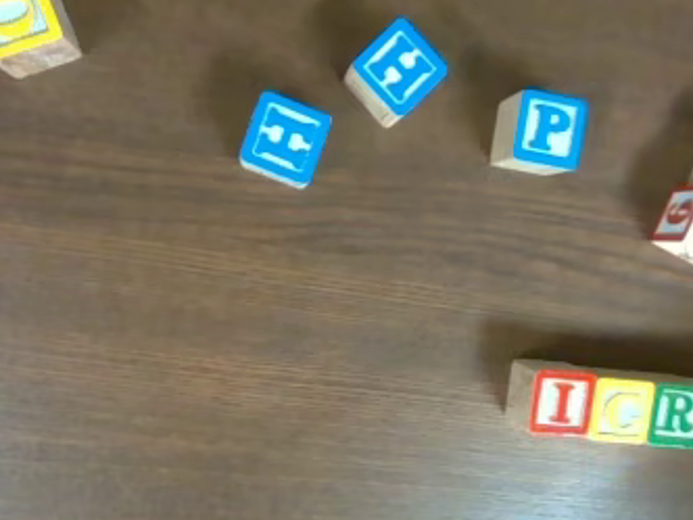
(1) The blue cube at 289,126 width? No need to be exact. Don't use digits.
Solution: Thirty millimetres.
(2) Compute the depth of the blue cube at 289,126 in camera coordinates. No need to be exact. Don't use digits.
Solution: Two hundred seventy-five millimetres.
